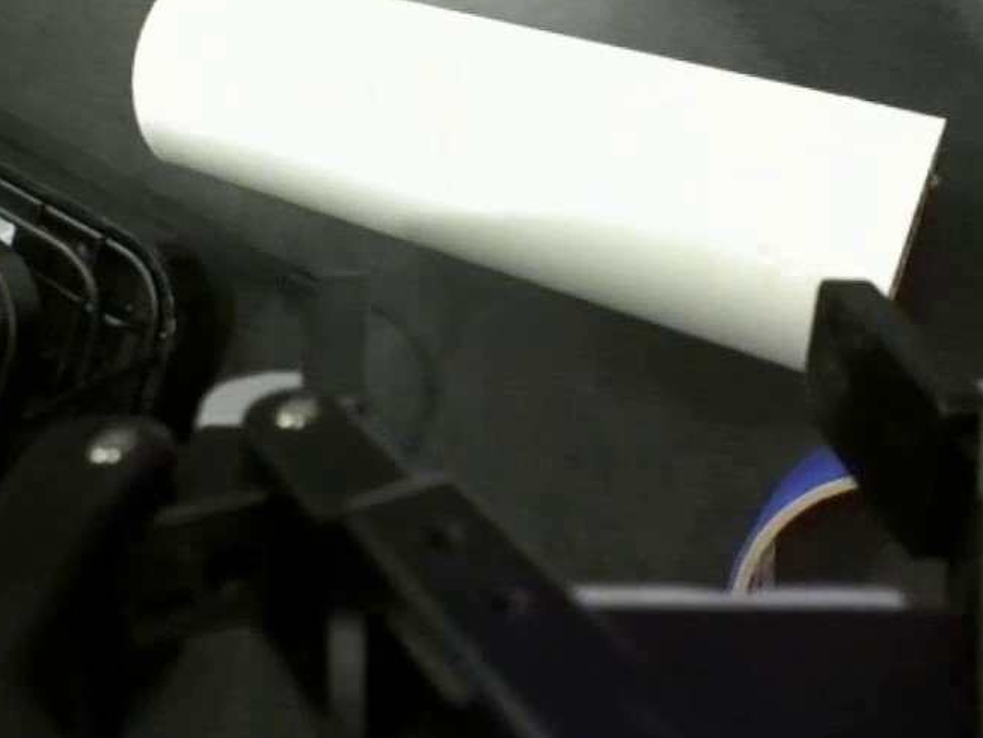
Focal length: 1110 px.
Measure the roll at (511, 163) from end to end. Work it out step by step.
Actual size ≈ 20.4 cm
Opposite edges: (134, 79), (905, 251)
Apparent size = sqrt((905 - 134)^2 + (251 - 79)^2) = 790 px
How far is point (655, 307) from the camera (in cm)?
26.1
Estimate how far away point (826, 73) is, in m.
0.30
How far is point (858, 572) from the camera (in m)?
0.30
